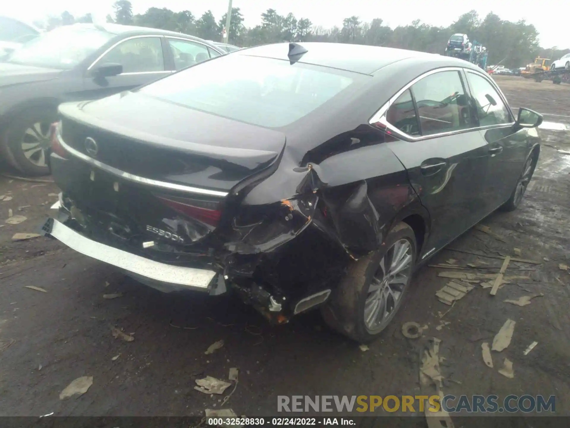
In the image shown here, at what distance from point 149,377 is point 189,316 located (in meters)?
0.57

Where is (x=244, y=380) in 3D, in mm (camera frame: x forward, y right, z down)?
(2543, -231, 940)

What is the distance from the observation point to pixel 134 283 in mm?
3318

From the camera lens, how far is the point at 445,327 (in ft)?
10.5

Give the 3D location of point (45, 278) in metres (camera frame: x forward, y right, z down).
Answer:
(3.35, -1.78, 0.48)

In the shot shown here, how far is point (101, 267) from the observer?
139 inches

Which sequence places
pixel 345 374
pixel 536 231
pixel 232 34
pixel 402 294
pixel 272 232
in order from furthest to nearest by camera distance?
pixel 232 34
pixel 536 231
pixel 402 294
pixel 345 374
pixel 272 232

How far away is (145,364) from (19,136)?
12.3ft

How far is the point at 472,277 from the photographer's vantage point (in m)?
3.95

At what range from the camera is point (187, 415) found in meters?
2.29

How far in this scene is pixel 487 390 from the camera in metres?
2.67

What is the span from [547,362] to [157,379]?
2469 mm

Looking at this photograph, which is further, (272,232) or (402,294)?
(402,294)

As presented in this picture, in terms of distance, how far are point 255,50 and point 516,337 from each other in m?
2.96

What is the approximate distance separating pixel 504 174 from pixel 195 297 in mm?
3180

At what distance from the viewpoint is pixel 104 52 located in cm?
571

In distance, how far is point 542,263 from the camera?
14.0ft

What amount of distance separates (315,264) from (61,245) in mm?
2584

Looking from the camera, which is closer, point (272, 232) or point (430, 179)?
point (272, 232)

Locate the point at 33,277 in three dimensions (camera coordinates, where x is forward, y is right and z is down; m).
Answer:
(3.35, -1.87, 0.47)

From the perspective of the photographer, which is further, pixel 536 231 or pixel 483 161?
pixel 536 231

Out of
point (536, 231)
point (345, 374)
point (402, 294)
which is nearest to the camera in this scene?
point (345, 374)

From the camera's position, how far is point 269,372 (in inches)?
103
